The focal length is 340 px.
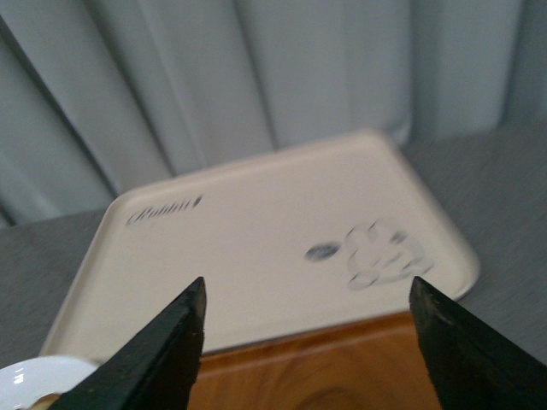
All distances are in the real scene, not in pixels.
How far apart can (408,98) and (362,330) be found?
293mm

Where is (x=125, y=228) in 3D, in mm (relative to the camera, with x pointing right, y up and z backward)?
(-202, -27, -460)

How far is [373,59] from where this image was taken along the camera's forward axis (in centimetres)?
38.4

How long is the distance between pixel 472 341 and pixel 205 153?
406mm

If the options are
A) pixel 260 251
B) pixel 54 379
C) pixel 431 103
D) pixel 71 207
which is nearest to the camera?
pixel 54 379

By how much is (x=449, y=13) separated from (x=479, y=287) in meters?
0.289

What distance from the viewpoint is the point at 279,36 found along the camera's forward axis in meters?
0.366

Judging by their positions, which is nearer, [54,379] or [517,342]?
[517,342]

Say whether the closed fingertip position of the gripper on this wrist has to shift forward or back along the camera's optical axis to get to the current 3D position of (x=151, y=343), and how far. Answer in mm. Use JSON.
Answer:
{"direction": "back", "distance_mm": 28}

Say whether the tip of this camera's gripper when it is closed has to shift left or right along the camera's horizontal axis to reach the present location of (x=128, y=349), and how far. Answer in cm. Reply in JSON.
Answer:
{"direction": "left", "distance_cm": 3.8}

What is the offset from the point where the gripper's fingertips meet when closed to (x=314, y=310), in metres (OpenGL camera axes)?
(0.026, -0.064, -0.190)

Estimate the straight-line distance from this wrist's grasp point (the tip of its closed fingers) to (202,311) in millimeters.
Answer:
29

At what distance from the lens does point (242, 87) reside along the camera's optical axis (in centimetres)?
38.9

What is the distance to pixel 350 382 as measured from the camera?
23.6 cm

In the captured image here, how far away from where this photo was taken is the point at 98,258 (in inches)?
16.67

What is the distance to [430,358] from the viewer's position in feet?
0.292

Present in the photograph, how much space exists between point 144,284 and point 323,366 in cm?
21.8

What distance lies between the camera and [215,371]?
0.266 meters

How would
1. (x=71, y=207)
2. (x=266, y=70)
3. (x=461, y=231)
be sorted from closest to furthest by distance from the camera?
(x=461, y=231)
(x=266, y=70)
(x=71, y=207)

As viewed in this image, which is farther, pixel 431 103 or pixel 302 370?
pixel 431 103

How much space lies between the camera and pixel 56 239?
0.495 meters

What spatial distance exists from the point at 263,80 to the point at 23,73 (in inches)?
10.60

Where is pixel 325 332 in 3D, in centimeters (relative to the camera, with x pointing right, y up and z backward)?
(4.0, -9.8, -26.8)

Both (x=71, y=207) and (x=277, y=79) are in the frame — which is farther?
(x=71, y=207)

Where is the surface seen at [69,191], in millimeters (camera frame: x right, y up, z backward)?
(-285, 24, -470)

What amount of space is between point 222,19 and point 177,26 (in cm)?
4.6

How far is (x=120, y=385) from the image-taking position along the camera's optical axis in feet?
0.200
